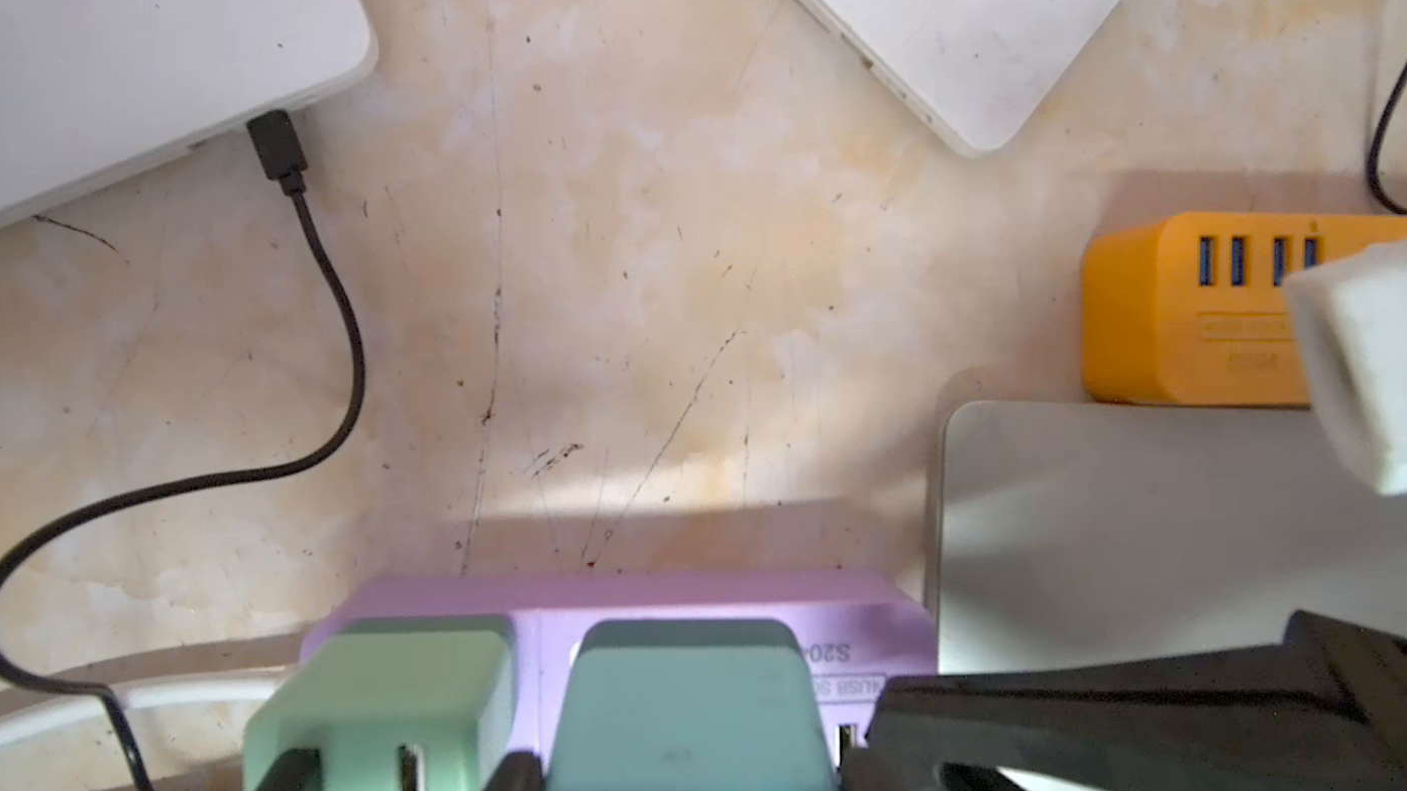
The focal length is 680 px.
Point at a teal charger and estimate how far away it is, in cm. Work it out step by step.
Position in the image: (689, 747)
Edges: (546, 790), (839, 790)
Size in pixels = 839 - 546 = 293 px
Real size ≈ 3.8 cm
Distance = focal length × real size / size in pixels = 680 × 3.8 / 293 = 8.8 cm
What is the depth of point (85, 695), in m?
0.185
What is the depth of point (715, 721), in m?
0.100
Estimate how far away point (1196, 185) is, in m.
0.214
